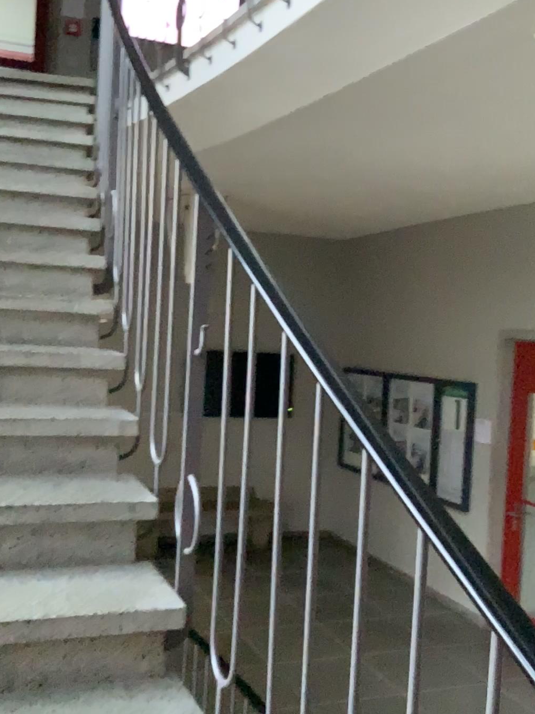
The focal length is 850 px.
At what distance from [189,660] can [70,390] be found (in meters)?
0.95

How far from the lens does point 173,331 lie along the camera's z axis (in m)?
2.18

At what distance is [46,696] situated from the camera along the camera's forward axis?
5.51 feet

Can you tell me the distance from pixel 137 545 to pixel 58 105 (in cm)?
335

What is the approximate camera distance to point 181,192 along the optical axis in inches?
87.8

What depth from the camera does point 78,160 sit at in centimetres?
420

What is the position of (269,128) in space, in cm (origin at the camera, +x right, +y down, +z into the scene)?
(1, -122, 453)

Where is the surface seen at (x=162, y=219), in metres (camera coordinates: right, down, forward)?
(-0.28, -0.36, 2.25)

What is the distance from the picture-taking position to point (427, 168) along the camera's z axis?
499cm

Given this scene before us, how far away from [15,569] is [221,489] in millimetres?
596

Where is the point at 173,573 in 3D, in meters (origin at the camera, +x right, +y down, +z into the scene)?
(-0.22, 0.51, 1.99)

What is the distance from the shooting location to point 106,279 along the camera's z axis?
3346 mm

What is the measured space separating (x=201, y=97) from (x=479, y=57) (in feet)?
5.55

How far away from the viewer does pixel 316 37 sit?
11.3 ft

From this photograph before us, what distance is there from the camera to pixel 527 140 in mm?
4342

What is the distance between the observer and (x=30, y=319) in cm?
282
